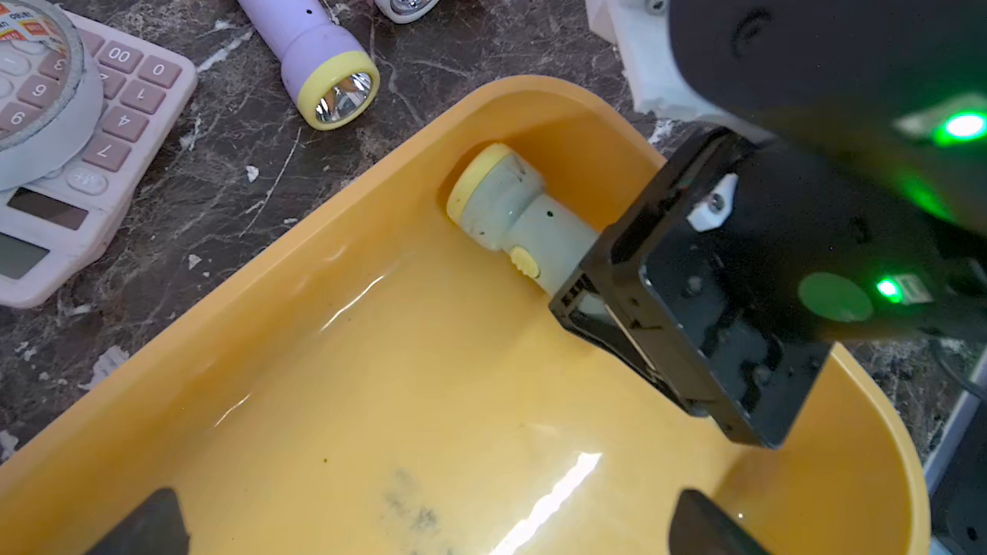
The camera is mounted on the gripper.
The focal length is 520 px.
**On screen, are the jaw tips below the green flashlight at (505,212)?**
yes

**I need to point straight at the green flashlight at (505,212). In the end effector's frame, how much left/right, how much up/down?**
3.7 cm to the right, 2.0 cm down

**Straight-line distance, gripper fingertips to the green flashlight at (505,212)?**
approx 16.4 cm

